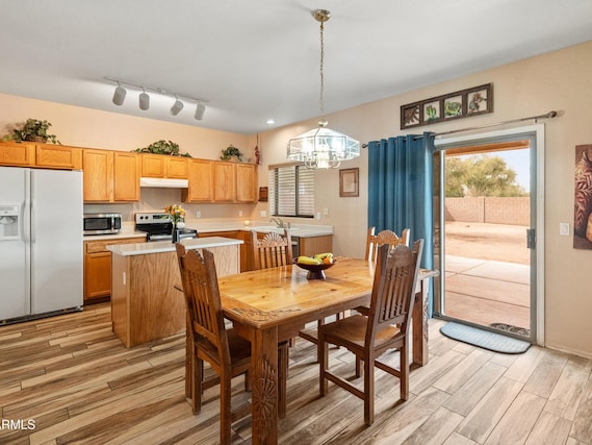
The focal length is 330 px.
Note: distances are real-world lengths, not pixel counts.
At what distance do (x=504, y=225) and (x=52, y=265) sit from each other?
197 inches

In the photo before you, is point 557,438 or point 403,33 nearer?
point 557,438

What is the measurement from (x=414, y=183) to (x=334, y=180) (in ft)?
4.64

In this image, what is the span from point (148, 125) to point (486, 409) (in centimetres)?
546

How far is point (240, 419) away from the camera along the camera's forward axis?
77.5 inches

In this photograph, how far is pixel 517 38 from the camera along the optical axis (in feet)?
8.95

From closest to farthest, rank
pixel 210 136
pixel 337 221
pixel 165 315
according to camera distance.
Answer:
1. pixel 165 315
2. pixel 337 221
3. pixel 210 136

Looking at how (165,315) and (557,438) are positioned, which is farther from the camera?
(165,315)

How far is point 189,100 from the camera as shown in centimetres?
431

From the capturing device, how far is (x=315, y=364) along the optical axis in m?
2.75

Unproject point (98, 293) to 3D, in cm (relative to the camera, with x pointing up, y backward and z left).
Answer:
(-92, -429, 257)

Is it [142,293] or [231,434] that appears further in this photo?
[142,293]

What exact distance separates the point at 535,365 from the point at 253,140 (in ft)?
17.8

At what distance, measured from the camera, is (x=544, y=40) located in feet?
9.07

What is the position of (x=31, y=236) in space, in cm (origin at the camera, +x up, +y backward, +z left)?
(-15, -366, 294)

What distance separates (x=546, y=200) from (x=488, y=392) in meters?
1.79

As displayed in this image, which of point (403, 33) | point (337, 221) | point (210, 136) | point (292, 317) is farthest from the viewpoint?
point (210, 136)

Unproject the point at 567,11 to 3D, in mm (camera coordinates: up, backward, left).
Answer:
(1486, -2360, -1920)

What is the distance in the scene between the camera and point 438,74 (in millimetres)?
3470

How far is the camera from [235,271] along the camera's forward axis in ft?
12.6

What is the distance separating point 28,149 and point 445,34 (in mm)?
4718

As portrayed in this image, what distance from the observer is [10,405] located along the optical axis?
2.17m

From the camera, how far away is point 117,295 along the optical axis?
329 cm
